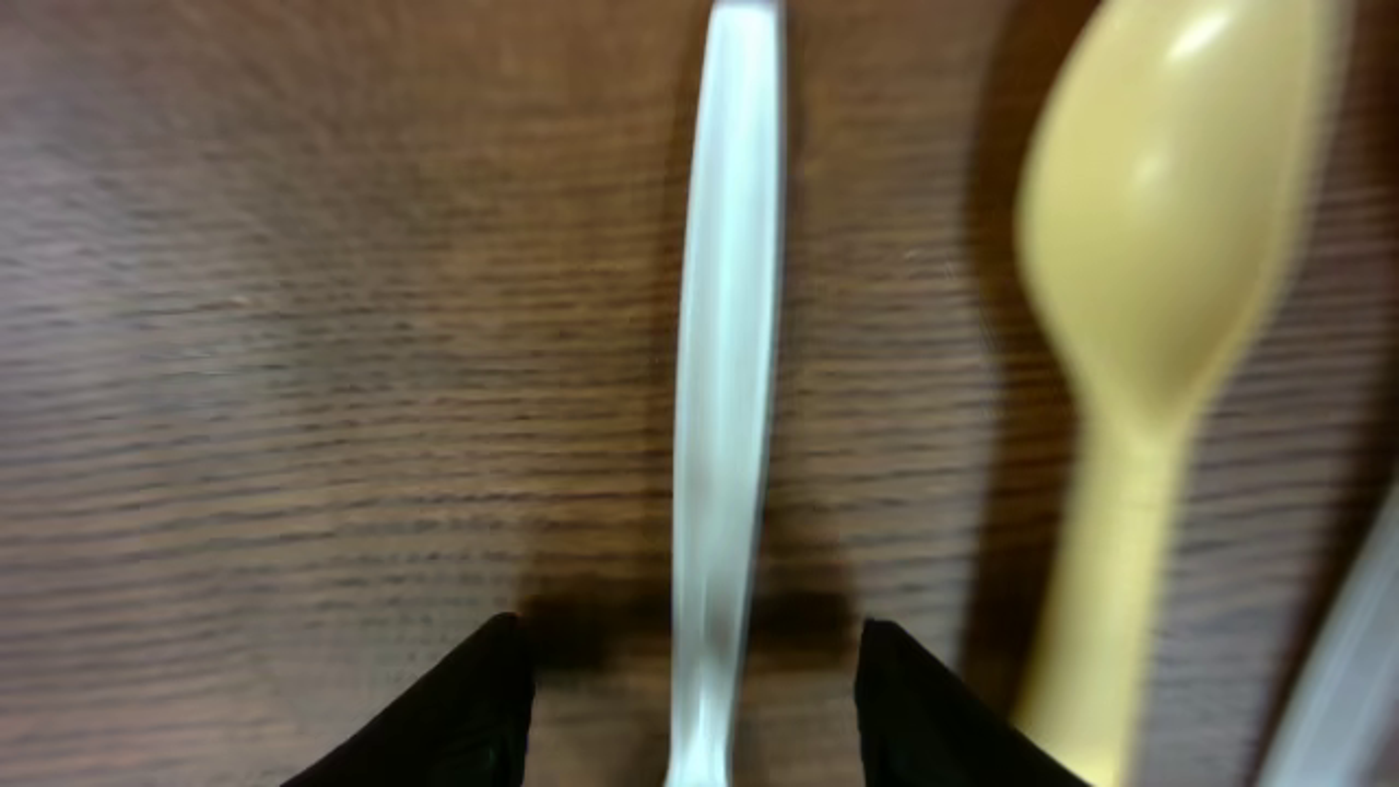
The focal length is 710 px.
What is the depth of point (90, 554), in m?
0.09
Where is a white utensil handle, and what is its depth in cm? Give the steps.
Position in the image: (731, 285)
Edges: (677, 390), (770, 396)
Size in the image = sqrt((770 - 677)^2 + (396 - 390)^2) = 93 px
Physical size ≈ 1.2 cm
Distance = focal length * physical size / size in the image = 710 * 1.2 / 93 = 9.2 cm
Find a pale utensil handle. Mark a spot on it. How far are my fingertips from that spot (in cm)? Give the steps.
Where the fingertips would meet: pixel (691, 651), depth ≈ 9.5 cm
Pale utensil handle: pixel (1089, 656), depth ≈ 10.1 cm
Ahead = object depth - fingertip depth = 10.1 - 9.5 = 0.6 cm
Right of the fingertips ≈ 5.7 cm
Down from the fingertips ≈ 0.3 cm
Distance = sqrt(ahead^2 + right^2 + down^2) = sqrt(0.6^2 + 5.7^2 + 0.3^2) = 5.7 cm
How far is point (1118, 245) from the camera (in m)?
0.09
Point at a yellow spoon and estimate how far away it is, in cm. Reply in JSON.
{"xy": [1172, 154], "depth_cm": 8.5}
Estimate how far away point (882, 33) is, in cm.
8.9
